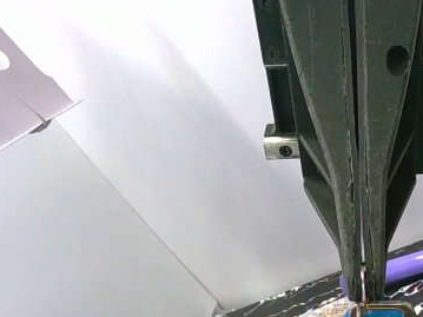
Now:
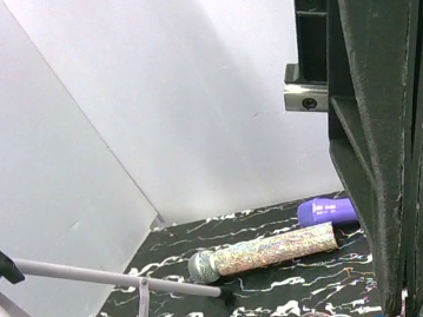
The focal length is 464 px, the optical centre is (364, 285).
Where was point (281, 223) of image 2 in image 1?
[327, 294]
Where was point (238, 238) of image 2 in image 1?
[290, 314]
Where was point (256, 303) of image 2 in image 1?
out of view
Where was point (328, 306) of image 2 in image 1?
out of view
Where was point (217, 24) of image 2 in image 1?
[248, 129]
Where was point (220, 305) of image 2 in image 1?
out of view
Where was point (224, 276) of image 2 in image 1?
out of view
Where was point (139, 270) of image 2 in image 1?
out of view
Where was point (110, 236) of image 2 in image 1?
out of view
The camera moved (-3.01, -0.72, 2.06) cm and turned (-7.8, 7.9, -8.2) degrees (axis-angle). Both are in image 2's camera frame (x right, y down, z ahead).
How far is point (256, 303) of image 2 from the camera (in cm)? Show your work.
Match in image 1: out of view, so can't triangulate
Depth by eye ≈ 64.9 cm
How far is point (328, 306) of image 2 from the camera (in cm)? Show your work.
Match in image 1: out of view, so can't triangulate
Depth by eye ≈ 60.1 cm
